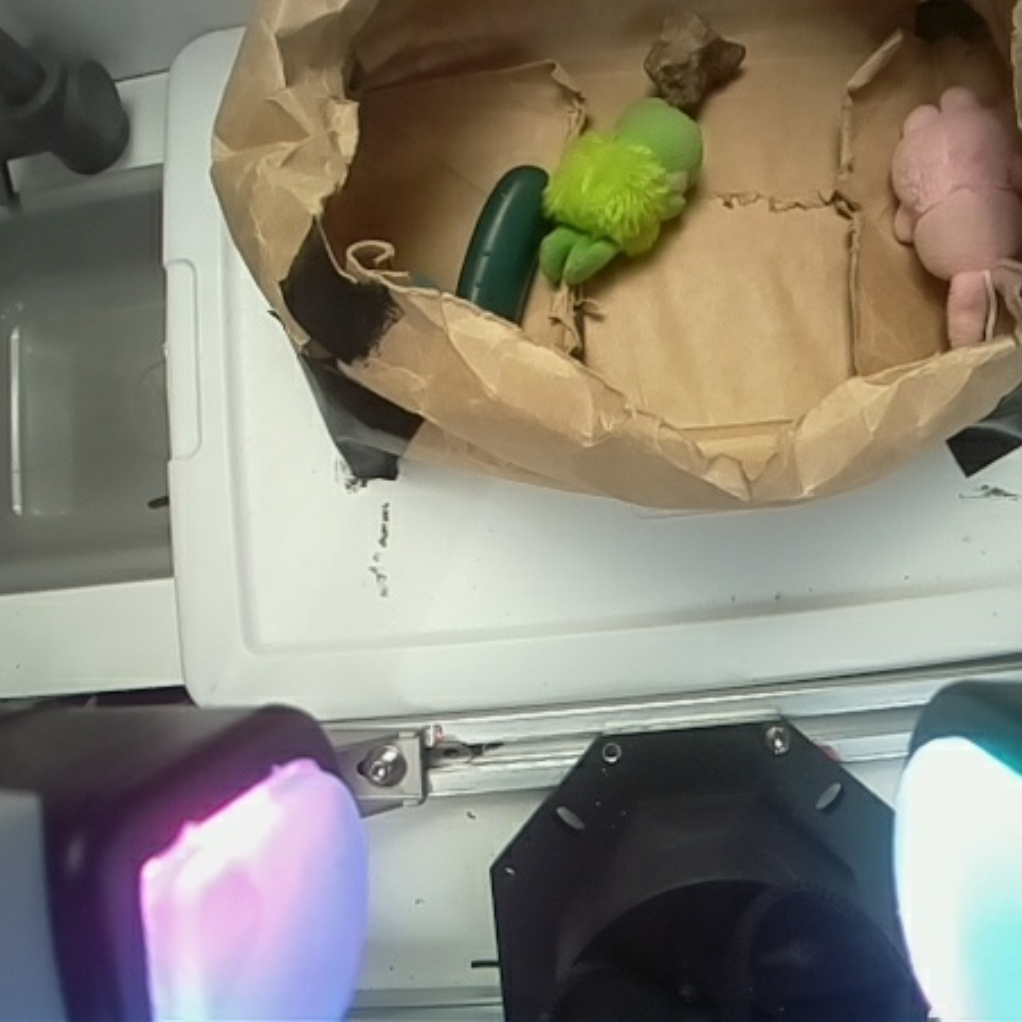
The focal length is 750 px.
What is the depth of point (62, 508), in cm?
31.2
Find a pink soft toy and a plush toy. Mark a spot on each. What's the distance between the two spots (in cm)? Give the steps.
Pink soft toy: pixel (959, 166), depth ≈ 26.6 cm
Plush toy: pixel (622, 184), depth ≈ 26.5 cm
Difference in the image plane ≈ 12.4 cm
Depth difference = 26.6 - 26.5 = 0.1 cm
Total distance = sqrt(difference in the image plane^2 + depth difference^2) = sqrt(12.4^2 + 0.1^2) = 12.4 cm
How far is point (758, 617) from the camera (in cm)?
28.7
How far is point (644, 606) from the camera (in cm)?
28.8
